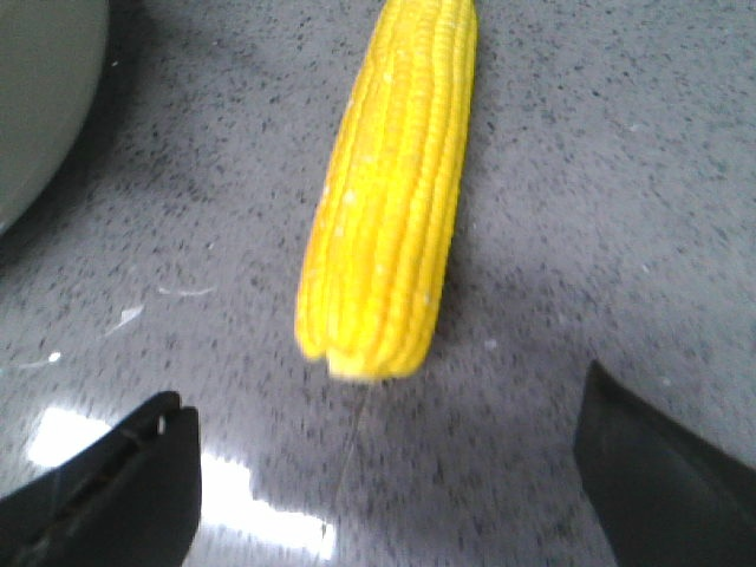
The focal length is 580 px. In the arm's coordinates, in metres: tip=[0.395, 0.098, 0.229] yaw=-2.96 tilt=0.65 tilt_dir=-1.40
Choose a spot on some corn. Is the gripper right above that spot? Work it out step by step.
Corn: at (369, 298)
Spot straight below the gripper: (387, 437)
Error right in the image ≈ -0.004 m
Error up in the image ≈ 0.043 m
Image right, in the arm's axes = (cos(yaw), sin(yaw)) = (cos(-2.96), sin(-2.96)) = (-0.984, -0.181)
Image up, in the arm's axes = (-sin(yaw), cos(yaw)) = (0.181, -0.984)
Move = error right × image right + error up × image up = -0.004 × (-0.984, -0.181) + 0.043 × (0.181, -0.984) = (0.012, -0.042) m
Goal = tip + move = (0.395, 0.098) + (0.012, -0.042) = (0.407, 0.056) m
Length of the move = √(0.012² + (-0.042)²) = 0.044 m
Lined up (within 0.02 m)? 0.044 ≥ 0.02, so no
